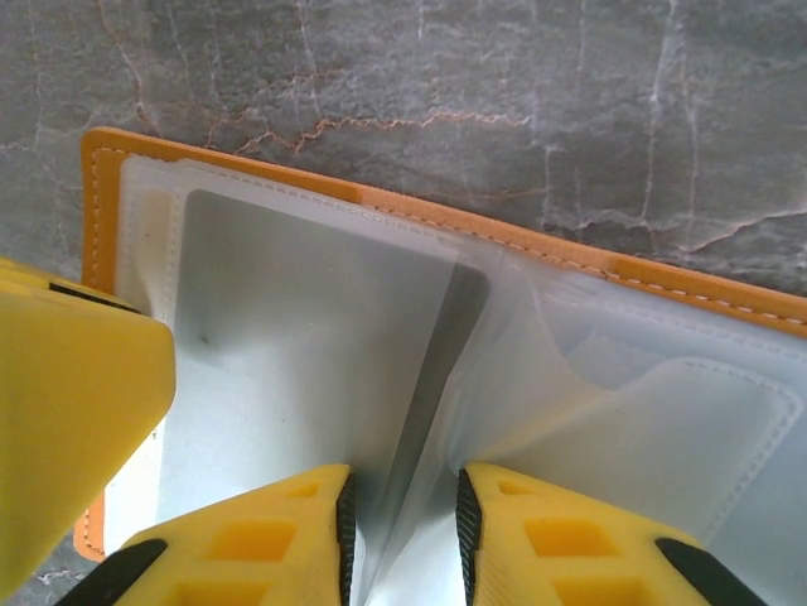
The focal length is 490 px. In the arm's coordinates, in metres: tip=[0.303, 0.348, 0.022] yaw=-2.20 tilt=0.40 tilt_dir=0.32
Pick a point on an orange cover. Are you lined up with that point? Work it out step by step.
Orange cover: at (105, 145)
Going straight down, the gripper lands at: (410, 484)
Gap right in the image ≈ -0.061 m
Gap up in the image ≈ 0.063 m
Image right, in the arm's axes = (cos(yaw), sin(yaw)) = (cos(-2.20), sin(-2.20)) = (-0.589, -0.808)
Image up, in the arm's axes = (-sin(yaw), cos(yaw)) = (0.808, -0.589)
Move = gap right · image right + gap up · image up = -0.061 · (-0.589, -0.808) + 0.063 · (0.808, -0.589) = (0.087, 0.012) m
New position = tip + move = (0.303, 0.348) + (0.087, 0.012) = (0.390, 0.360) m
Distance to move = √(0.087² + 0.012²) = 0.088 m
Lined up (within 0.02 m)? 0.088 ≥ 0.02, so no
